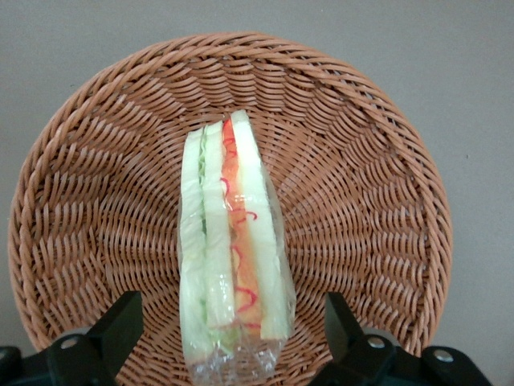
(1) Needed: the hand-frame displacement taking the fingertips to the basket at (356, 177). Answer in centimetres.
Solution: Right by 9 cm, up by 5 cm, forward by 9 cm.
